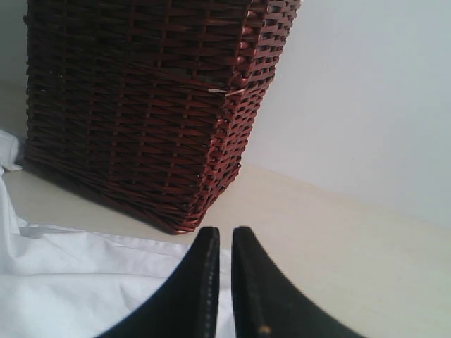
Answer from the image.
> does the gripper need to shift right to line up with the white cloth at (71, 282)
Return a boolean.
false
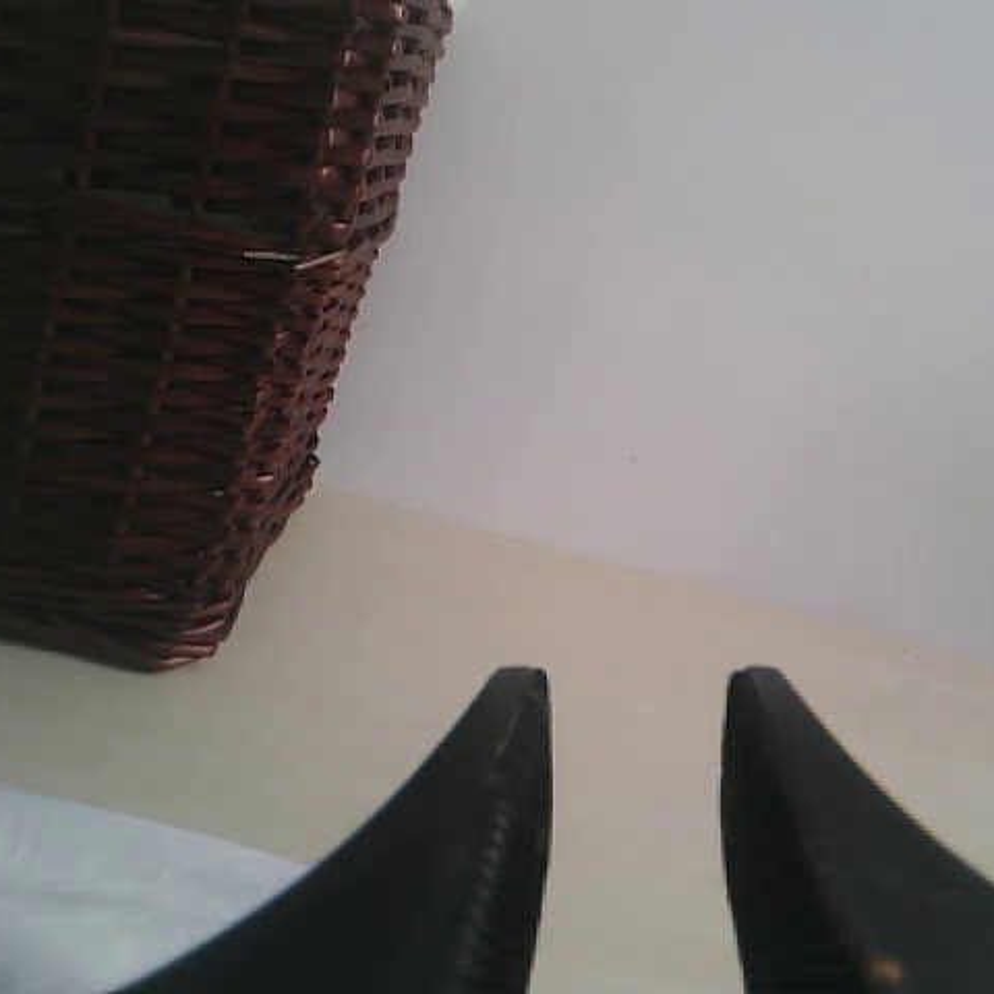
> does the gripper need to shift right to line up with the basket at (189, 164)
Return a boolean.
false
